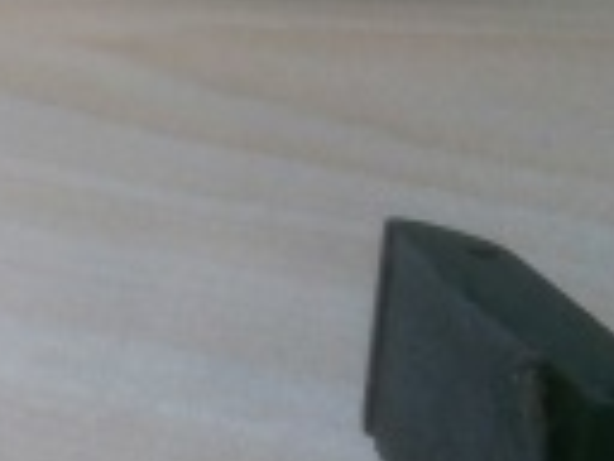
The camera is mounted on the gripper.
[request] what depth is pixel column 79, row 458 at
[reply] 14.4 centimeters
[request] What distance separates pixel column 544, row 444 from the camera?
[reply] 7.9 centimeters
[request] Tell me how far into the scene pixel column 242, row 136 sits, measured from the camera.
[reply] 16.7 centimeters
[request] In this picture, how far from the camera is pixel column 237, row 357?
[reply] 15.0 centimeters
